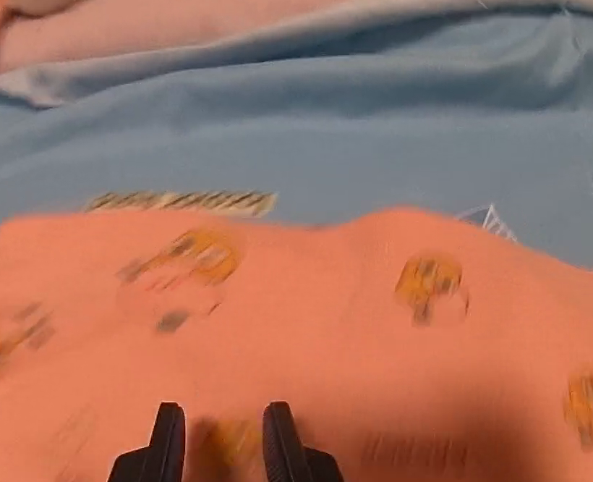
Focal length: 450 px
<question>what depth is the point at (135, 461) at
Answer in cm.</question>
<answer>I'd say 8.3 cm.</answer>
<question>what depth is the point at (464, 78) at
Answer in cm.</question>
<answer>21.7 cm from the camera.</answer>
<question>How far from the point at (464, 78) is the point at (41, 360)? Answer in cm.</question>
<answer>24.2 cm or so.</answer>
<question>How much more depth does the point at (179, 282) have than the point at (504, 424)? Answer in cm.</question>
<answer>Depth difference is 5.0 cm.</answer>
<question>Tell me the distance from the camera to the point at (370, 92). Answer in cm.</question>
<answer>I'd estimate 23.0 cm.</answer>
